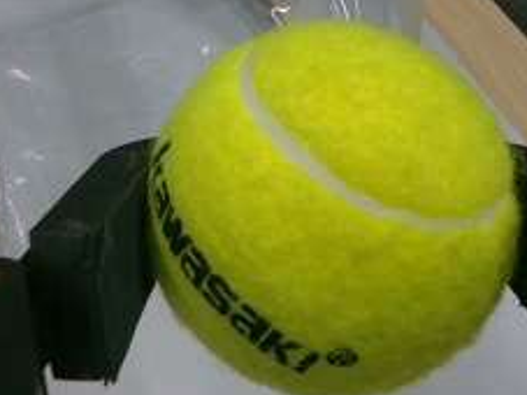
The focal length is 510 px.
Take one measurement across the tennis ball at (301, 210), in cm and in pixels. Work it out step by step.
Real span ≈ 5.9 cm
Edge pixels: (149, 210), (516, 210)
Apparent span = 516 − 149 = 367 px
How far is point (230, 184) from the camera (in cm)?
7.1
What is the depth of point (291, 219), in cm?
6.7
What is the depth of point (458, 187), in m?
0.072
